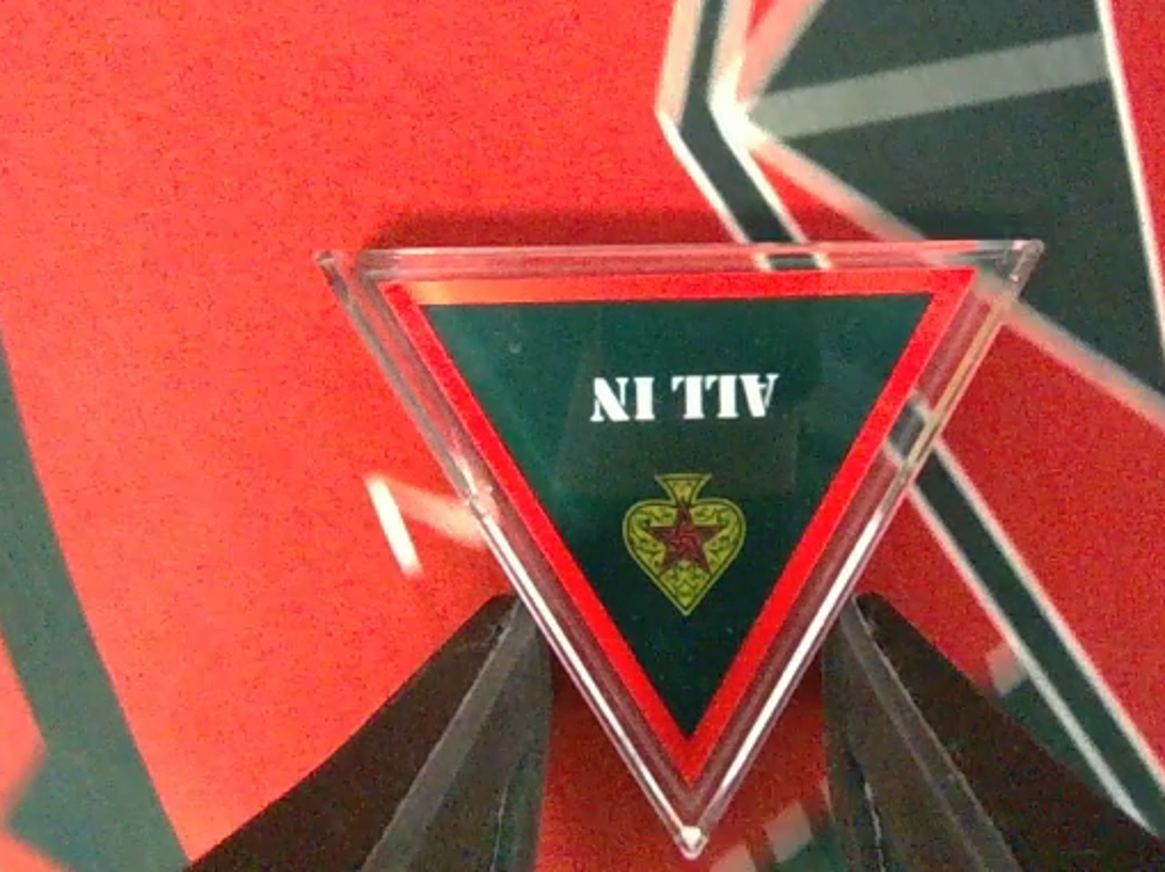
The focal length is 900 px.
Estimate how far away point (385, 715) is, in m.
0.065
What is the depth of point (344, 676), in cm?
9.6
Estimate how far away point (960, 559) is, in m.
0.096
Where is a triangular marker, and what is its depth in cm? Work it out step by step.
Pixel: (660, 424)
Edges: (337, 254), (867, 553)
Size in pixels = √((867 − 337)² + (553 − 254)²) = 609 px
True size ≈ 6.3 cm
Distance from the camera = focal length × true size ÷ size in pixels = 900 × 6.3 ÷ 609 = 9.3 cm
